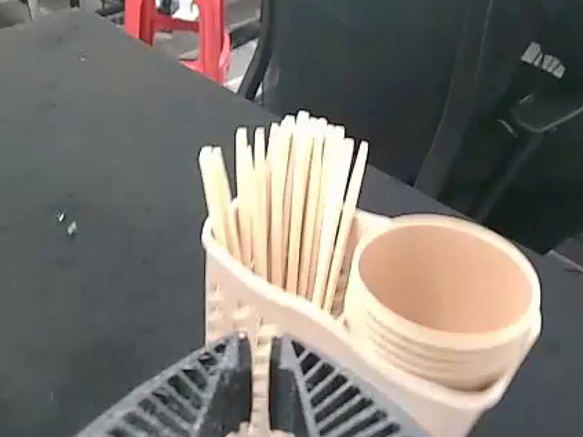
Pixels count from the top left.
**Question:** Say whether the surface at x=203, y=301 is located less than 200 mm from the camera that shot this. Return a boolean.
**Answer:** false

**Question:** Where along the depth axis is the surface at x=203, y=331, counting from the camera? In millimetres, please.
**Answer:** ~415 mm

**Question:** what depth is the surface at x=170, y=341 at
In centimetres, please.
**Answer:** ~40.6 cm

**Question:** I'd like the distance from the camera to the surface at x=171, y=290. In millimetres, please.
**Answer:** ~436 mm

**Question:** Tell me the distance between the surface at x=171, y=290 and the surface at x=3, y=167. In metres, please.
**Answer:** ~0.190 m

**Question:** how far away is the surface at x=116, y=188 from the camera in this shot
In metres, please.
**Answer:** ~0.505 m

